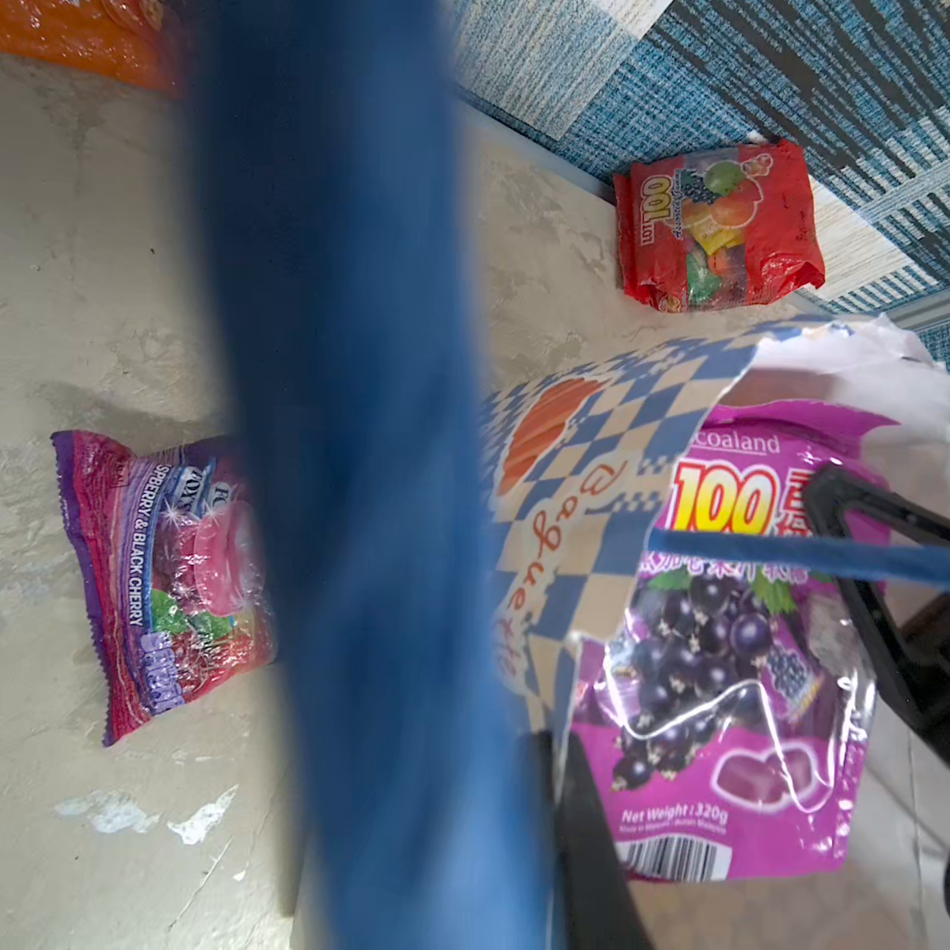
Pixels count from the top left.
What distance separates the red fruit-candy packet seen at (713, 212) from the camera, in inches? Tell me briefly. The red fruit-candy packet seen at (713, 212) sits about 18.3 in away.
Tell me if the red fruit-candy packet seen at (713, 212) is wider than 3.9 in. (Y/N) Y.
